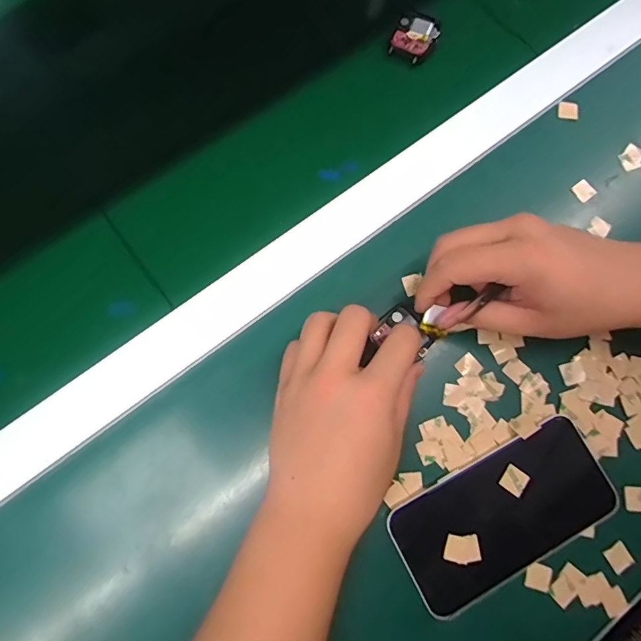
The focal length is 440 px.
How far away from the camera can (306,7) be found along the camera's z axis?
88.4 cm

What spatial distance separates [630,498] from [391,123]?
0.330m

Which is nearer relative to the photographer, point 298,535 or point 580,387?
point 298,535

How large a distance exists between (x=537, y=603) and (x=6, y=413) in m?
0.375

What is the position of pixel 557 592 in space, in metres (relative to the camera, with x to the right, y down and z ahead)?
(0.154, 0.176, 0.286)

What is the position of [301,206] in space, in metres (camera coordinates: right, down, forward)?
(-0.015, -0.088, 0.342)

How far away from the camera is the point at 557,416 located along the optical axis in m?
0.303

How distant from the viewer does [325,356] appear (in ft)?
0.827

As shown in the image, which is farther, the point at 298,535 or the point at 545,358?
the point at 545,358

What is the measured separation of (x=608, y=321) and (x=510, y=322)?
5.7 centimetres

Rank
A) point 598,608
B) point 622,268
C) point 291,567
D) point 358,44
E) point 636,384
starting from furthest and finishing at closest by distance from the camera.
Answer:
point 358,44
point 636,384
point 598,608
point 622,268
point 291,567

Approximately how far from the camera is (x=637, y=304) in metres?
0.264

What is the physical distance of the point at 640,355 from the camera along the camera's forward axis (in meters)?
0.322

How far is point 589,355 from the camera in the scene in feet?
1.048

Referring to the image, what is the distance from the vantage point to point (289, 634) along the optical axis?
224 millimetres

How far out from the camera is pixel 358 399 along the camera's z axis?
0.237m

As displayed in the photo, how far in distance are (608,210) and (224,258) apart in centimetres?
30.2

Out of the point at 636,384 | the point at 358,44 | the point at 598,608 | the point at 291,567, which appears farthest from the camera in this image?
the point at 358,44

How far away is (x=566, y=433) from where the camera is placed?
30.4 cm

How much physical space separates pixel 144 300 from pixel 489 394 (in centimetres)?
25.5

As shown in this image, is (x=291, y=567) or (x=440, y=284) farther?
(x=440, y=284)

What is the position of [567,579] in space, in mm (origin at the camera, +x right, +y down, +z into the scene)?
(162, 169, 288)

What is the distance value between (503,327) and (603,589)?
0.184m
